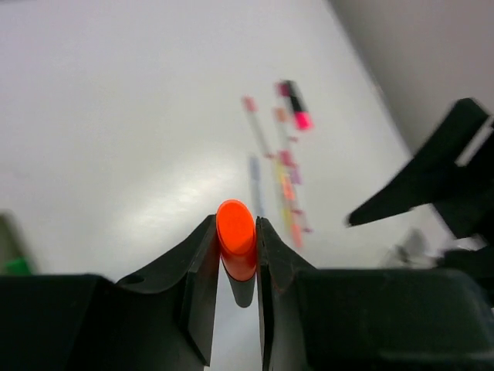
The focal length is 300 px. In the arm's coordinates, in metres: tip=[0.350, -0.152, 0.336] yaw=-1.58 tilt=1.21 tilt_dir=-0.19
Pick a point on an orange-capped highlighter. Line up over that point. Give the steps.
Orange-capped highlighter: at (235, 226)
Where the gripper would land: (236, 223)
Error right in the image ≈ -0.008 m
Error up in the image ≈ -0.005 m
Image right, in the arm's axes = (cos(yaw), sin(yaw)) = (cos(-1.58), sin(-1.58)) = (-0.009, -1.000)
Image up, in the arm's axes = (-sin(yaw), cos(yaw)) = (1.000, -0.009)
Move = error right * image right + error up * image up = -0.008 * (-0.009, -1.000) + (-0.005) * (1.000, -0.009) = (-0.005, 0.008) m
Target = tip + move = (0.350, -0.152) + (-0.005, 0.008) = (0.345, -0.144) m
Length of the move = sqrt((-0.005)^2 + 0.008^2) = 0.009 m
Already lined up (within 0.02 m)? 0.009 < 0.02, so yes
